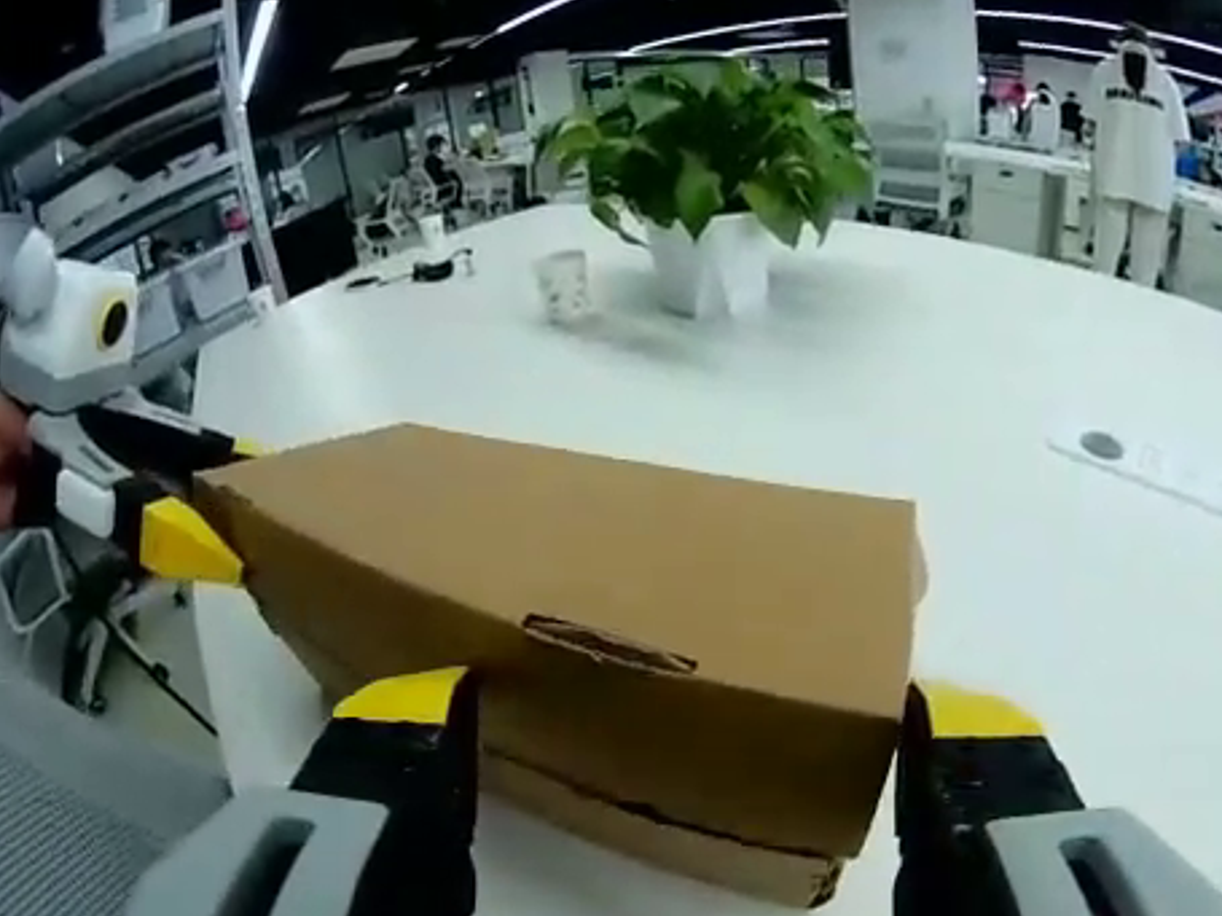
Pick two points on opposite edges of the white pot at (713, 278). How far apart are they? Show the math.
True span ≈ 13.9 cm
Edge pixels: (656, 276), (770, 260)
Apparent span = √((770 − 656)² + (276 − 260)²) = 115 px
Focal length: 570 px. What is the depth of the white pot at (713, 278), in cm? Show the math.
Distance = focal length × true span ÷ apparent span = 570 × 13.9 ÷ 115 = 68.9 cm
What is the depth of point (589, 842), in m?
0.19
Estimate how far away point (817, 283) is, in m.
0.76
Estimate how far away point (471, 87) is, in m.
5.27
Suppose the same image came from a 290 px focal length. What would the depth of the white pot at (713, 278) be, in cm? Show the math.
Distance = focal length × true span ÷ apparent span = 290 × 13.9 ÷ 115 = 35.1 cm
